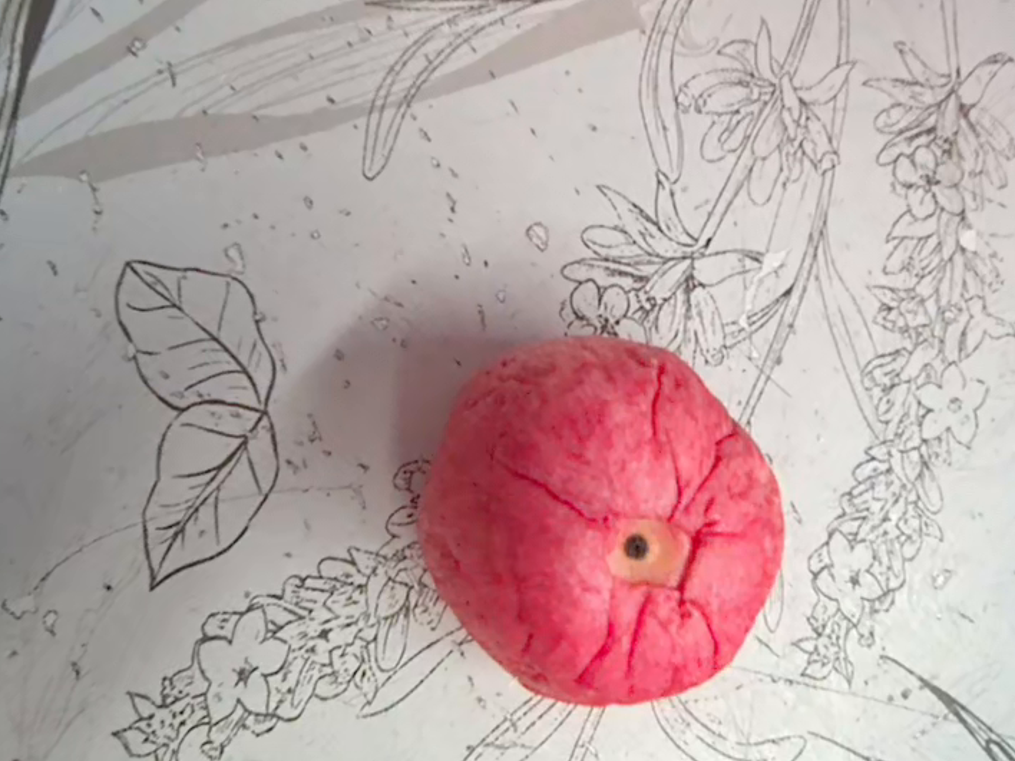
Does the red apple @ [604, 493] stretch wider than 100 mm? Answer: Nope.
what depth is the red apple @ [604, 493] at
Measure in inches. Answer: 6.5
